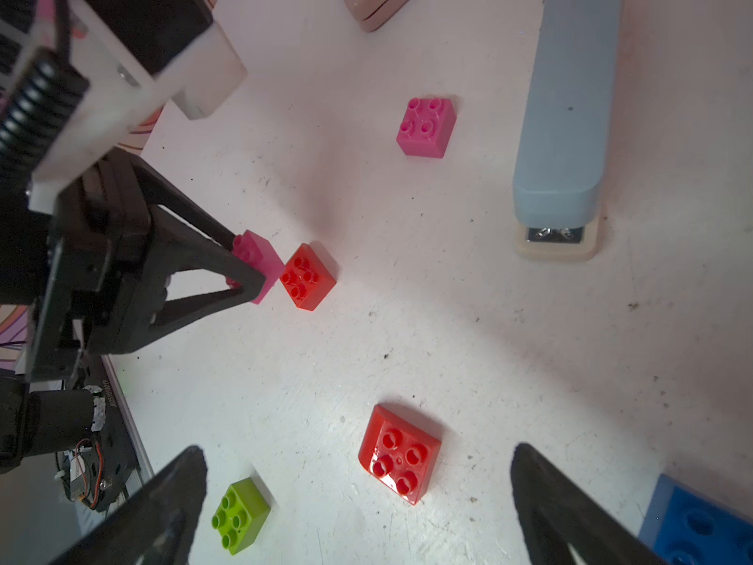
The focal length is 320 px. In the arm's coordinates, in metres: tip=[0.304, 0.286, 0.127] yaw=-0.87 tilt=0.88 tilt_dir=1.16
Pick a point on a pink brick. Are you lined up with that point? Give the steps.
Pink brick: at (430, 116)
Going straight down, the gripper lands at: (453, 425)
Gap right in the image ≈ 0.004 m
Gap up in the image ≈ 0.193 m
Image right, in the arm's axes = (cos(yaw), sin(yaw)) = (cos(-0.87), sin(-0.87)) = (0.645, -0.764)
Image up, in the arm's axes = (-sin(yaw), cos(yaw)) = (0.764, 0.645)
Move = gap right × image right + gap up × image up = 0.004 × (0.645, -0.764) + 0.193 × (0.764, 0.645) = (0.150, 0.121) m
New position = tip + move = (0.304, 0.286) + (0.150, 0.121) = (0.454, 0.407) m
Length of the move = √(0.150² + 0.121²) = 0.193 m
Lined up (within 0.02 m)? 0.193 ≥ 0.02, so no
